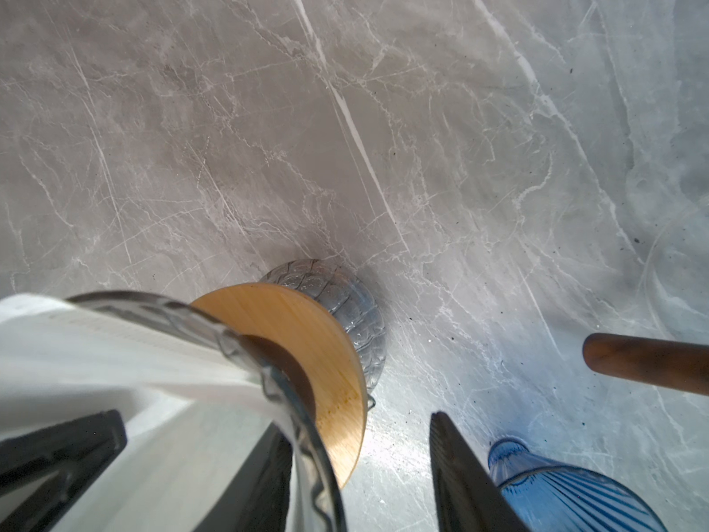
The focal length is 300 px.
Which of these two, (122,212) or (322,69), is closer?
(322,69)

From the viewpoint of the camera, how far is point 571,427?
0.206m

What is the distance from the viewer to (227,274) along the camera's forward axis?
0.251 m

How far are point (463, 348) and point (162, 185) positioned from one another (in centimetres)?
27.4

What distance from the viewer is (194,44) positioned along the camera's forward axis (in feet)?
0.819

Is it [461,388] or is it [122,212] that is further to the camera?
[122,212]

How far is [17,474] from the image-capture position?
7.7cm

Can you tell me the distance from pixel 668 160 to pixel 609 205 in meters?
0.045

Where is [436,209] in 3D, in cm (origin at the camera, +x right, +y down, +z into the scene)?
(6.1, -3.9, 21.8)

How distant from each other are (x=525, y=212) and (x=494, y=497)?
19.0 centimetres

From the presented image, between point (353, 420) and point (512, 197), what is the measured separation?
0.176 metres

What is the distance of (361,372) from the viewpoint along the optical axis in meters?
0.128

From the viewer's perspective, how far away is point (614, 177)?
19.5 cm

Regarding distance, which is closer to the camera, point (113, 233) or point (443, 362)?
point (443, 362)

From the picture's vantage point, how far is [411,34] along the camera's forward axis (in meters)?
0.217

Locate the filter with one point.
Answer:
[90,340]

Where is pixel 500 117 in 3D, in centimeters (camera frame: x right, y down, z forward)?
(10.6, -10.0, 20.7)

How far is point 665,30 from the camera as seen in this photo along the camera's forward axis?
186 mm

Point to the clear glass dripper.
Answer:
(246, 355)
